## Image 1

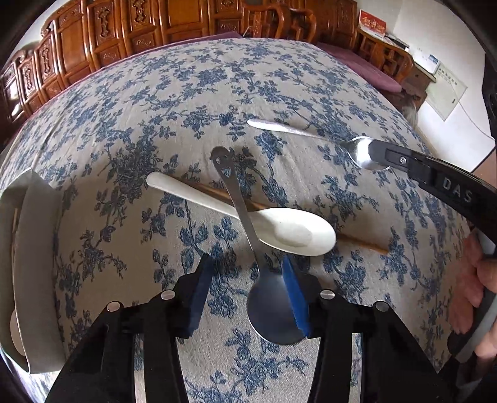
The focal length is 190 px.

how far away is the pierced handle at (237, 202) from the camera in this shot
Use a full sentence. The pierced handle at (237, 202) lies at roughly 139 millimeters from the camera.
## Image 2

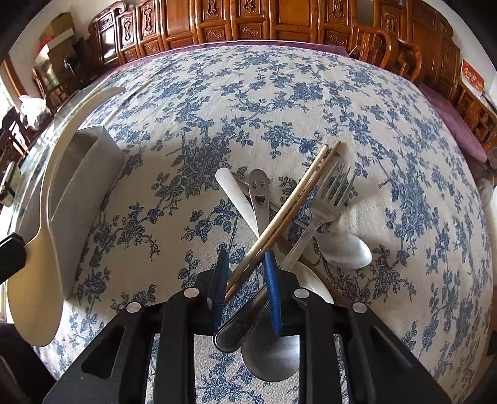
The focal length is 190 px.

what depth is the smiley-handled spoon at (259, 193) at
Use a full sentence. The smiley-handled spoon at (259, 193) sits 155 millimeters from the camera.
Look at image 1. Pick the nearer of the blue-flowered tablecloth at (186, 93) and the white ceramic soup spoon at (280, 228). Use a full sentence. Comparing the blue-flowered tablecloth at (186, 93) with the white ceramic soup spoon at (280, 228), the nearer to the camera is the white ceramic soup spoon.
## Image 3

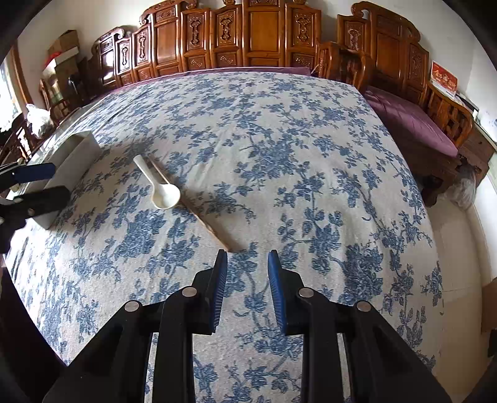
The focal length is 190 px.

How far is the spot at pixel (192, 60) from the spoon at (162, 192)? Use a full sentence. Going straight from the spot at pixel (192, 60) to the spoon at (162, 192) covers 1313 millimeters.
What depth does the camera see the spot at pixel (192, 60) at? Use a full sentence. In camera coordinates, the spot at pixel (192, 60) has a depth of 993 millimeters.
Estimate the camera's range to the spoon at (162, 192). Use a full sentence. Along the camera's viewing axis, the spoon at (162, 192) is 217 millimeters out.
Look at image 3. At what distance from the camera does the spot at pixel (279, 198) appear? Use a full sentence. The distance from the camera to the spot at pixel (279, 198) is 204 millimeters.
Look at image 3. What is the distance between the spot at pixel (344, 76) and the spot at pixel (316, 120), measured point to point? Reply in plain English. Straight-line distance, the spot at pixel (344, 76) to the spot at pixel (316, 120): 629 millimeters.
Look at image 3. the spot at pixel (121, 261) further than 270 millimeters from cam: no
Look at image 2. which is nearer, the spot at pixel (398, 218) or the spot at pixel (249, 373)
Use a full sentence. Checking the spot at pixel (398, 218) against the spot at pixel (249, 373), the one with less depth is the spot at pixel (249, 373).
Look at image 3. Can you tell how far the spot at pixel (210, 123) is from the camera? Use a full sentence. The distance between the camera and the spot at pixel (210, 123) comes out to 309 millimeters.
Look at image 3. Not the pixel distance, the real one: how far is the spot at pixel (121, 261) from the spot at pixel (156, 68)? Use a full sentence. As the crow flies, the spot at pixel (121, 261) to the spot at pixel (156, 68) is 1550 millimeters.
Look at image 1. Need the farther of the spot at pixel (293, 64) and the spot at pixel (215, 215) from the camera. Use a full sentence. Between the spot at pixel (293, 64) and the spot at pixel (215, 215), the object deeper in the scene is the spot at pixel (293, 64).
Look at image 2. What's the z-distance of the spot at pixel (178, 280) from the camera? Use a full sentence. In camera coordinates, the spot at pixel (178, 280) has a depth of 136 millimeters.
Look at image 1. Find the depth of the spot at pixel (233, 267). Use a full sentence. From where the picture was taken, the spot at pixel (233, 267) is about 128 millimeters away.
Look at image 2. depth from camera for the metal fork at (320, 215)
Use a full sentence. The distance from the camera to the metal fork at (320, 215) is 148 millimeters.
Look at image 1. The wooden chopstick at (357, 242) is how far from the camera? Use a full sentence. Seen from the camera, the wooden chopstick at (357, 242) lies at a depth of 141 millimeters.
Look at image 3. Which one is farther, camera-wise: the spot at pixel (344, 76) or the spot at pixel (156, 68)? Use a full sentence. Of the spot at pixel (344, 76) and the spot at pixel (156, 68), the more remote from the camera is the spot at pixel (156, 68).
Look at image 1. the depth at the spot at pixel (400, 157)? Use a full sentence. The range from the camera to the spot at pixel (400, 157) is 102 millimeters.
